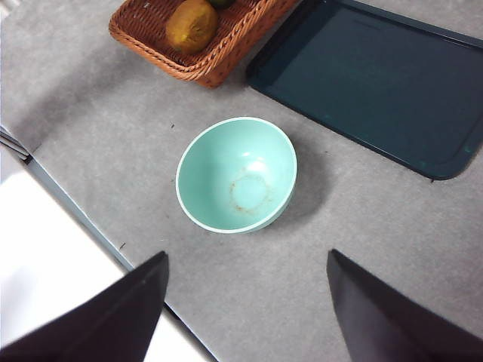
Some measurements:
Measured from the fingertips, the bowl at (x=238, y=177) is 25.9 cm away.
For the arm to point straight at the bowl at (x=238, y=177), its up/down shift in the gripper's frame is 6.3 cm down.
